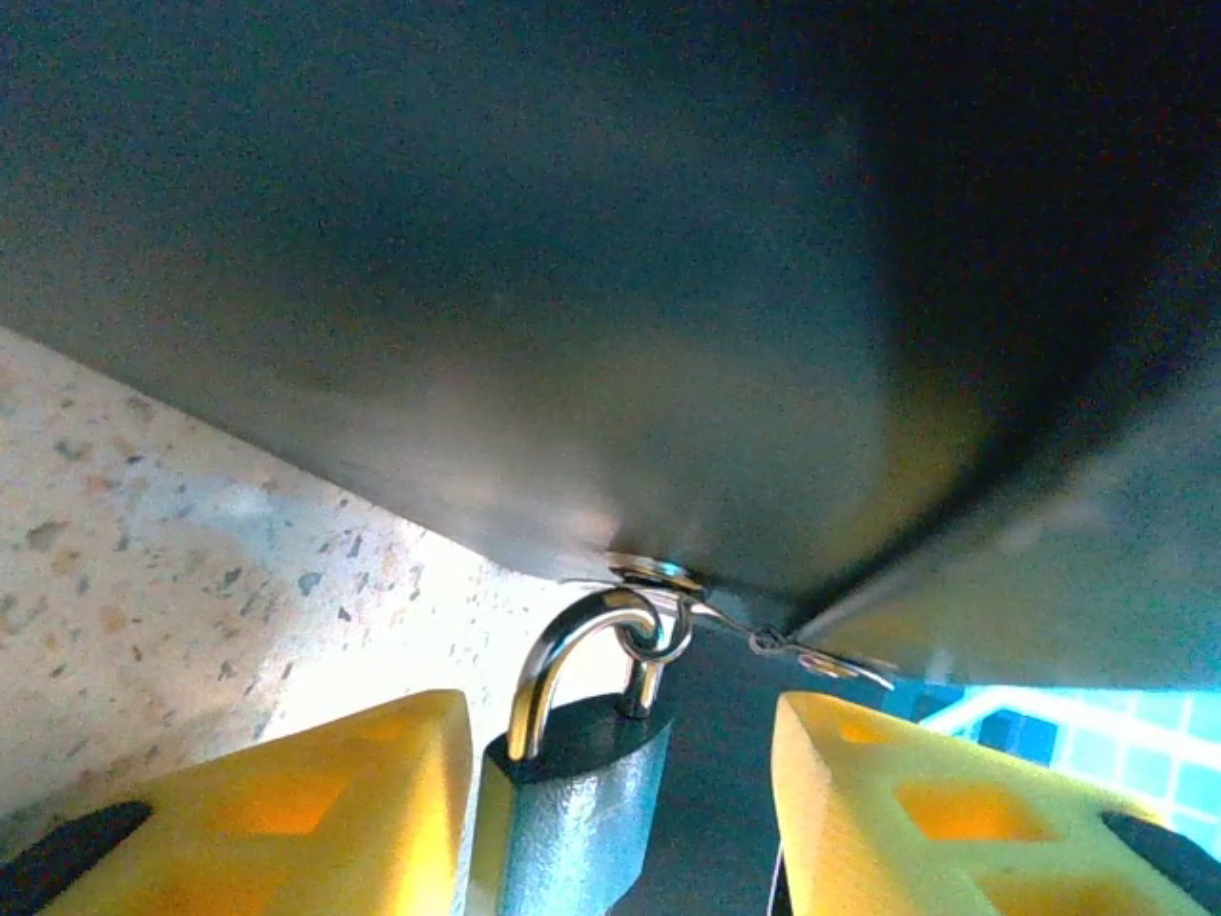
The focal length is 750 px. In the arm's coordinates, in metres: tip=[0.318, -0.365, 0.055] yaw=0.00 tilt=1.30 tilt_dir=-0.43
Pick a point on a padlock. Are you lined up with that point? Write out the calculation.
Padlock: at (575, 800)
Going straight down, the gripper lands at: (618, 729)
Gap right in the picture ≈ -0.011 m
Gap up in the picture ≈ 0.004 m
Picture right, in the arm's axes = (cos(yaw), sin(yaw)) = (cos(0.00), sin(0.00)) = (1.000, 0.000)
Picture up, in the arm's axes = (-sin(yaw), cos(yaw)) = (0.000, 1.000)
Move = gap right · picture right + gap up · picture up = -0.011 · (1.000, 0.000) + 0.004 · (0.000, 1.000) = (-0.011, 0.004) m
New position = tip + move = (0.318, -0.365) + (-0.011, 0.004) = (0.307, -0.361) m
Distance to move = √((-0.011)² + 0.004²) = 0.012 m
Lined up (within 0.02 m)? 0.012 < 0.02, so yes
